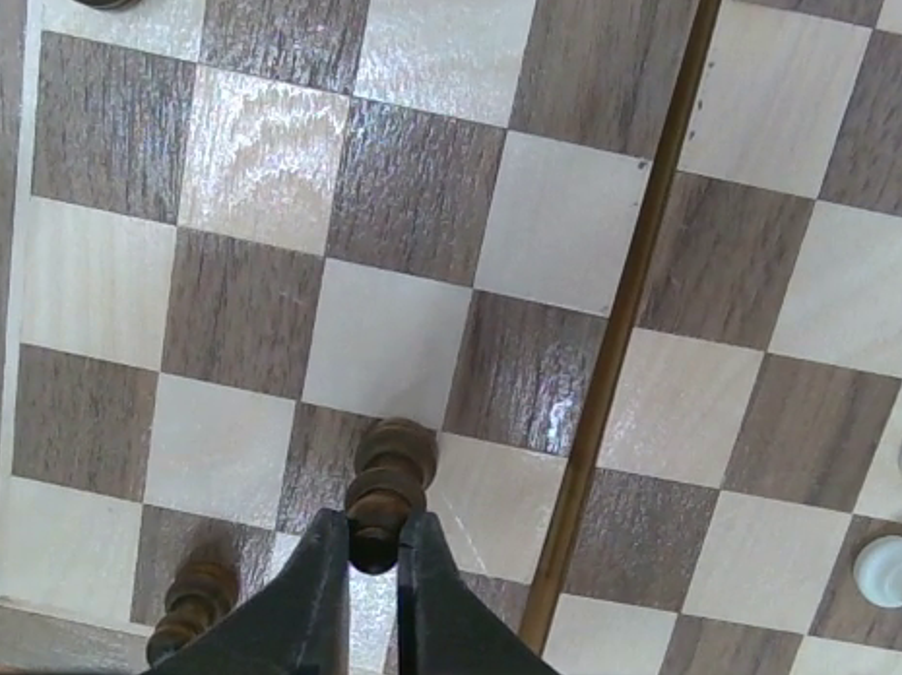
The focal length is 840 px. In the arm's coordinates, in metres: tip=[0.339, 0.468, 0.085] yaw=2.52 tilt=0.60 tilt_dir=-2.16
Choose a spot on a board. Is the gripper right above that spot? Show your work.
Board: pixel (276, 185)
Where the gripper would land: (391, 470)
Offset right in the image ≈ -0.021 m
Offset up in the image ≈ 0.059 m
Image right, in the arm's axes = (cos(yaw), sin(yaw)) = (cos(2.52), sin(2.52)) = (-0.813, 0.582)
Image up, in the arm's axes = (-sin(yaw), cos(yaw)) = (-0.582, -0.813)
Move = offset right × image right + offset up × image up = -0.021 × (-0.813, 0.582) + 0.059 × (-0.582, -0.813) = (-0.017, -0.060) m
Target = tip + move = (0.339, 0.468) + (-0.017, -0.060) = (0.322, 0.408) m
Distance to move = √((-0.017)² + (-0.060)²) = 0.062 m
Lined up (within 0.02 m)? 0.062 ≥ 0.02, so no
